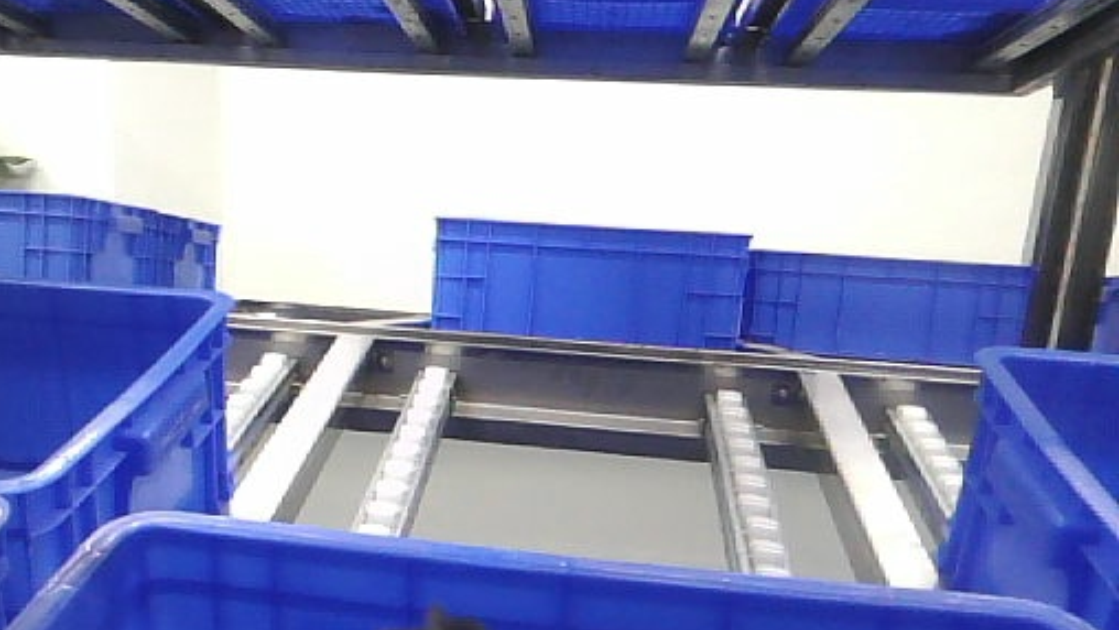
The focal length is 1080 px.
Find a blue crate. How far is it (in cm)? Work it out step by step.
Position in the image: (593, 283)
Edges: (434, 274), (742, 292)
Size in pixels = √((742 − 434)² + (292 − 274)²) = 309 px
Actual size ≈ 40.0 cm
Distance from the camera = focal length × actual size ÷ size in pixels = 1080 × 40.0 ÷ 309 = 139.8 cm
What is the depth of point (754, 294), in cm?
163.4
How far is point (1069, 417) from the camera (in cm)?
71.6
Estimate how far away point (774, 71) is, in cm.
181.4
